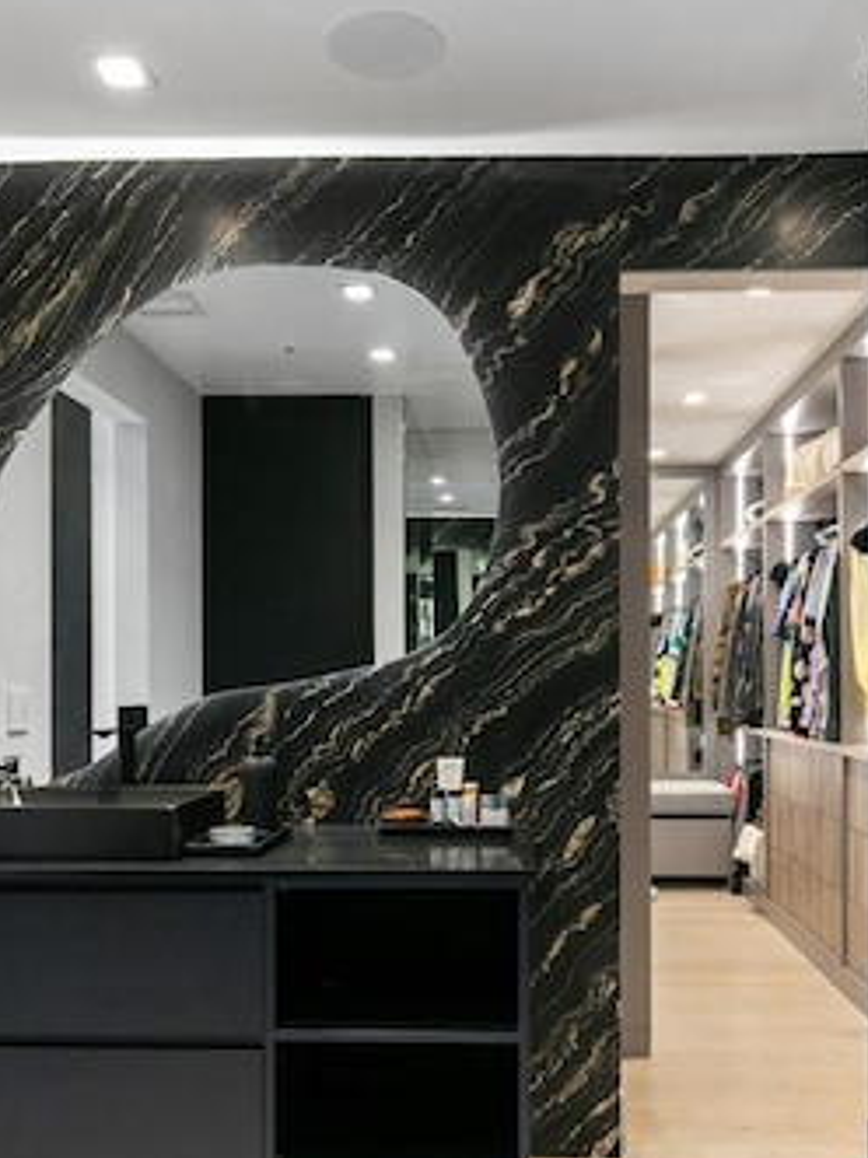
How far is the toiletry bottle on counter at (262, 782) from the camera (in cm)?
302.0
